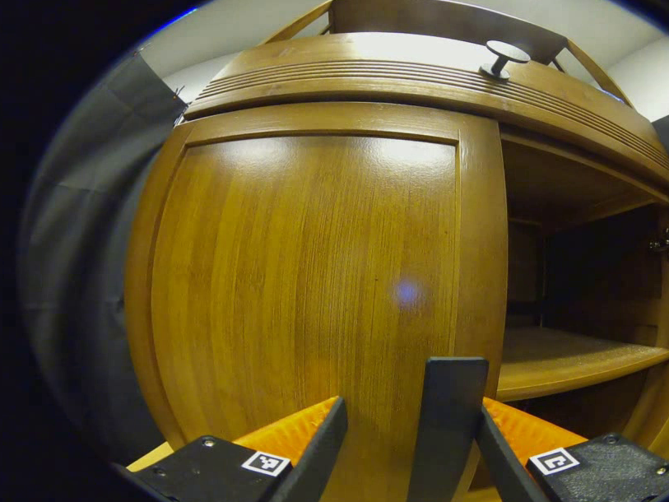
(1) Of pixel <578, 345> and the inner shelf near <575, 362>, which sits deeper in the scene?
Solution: Measured from the camera, the farther of pixel <578, 345> and the inner shelf near <575, 362> is pixel <578, 345>.
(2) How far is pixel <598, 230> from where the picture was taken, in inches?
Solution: From the viewpoint of this photo, pixel <598, 230> is 10.2 in away.
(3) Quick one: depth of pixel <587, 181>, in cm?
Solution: The range from the camera to pixel <587, 181> is 16.9 cm.
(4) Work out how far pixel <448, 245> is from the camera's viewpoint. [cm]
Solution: The distance between the lens and pixel <448, 245> is 14.1 cm.
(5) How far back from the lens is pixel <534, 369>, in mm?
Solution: The range from the camera to pixel <534, 369> is 159 mm.
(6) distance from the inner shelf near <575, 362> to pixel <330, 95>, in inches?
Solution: A straight line from the inner shelf near <575, 362> to pixel <330, 95> would be 13.9 in long.
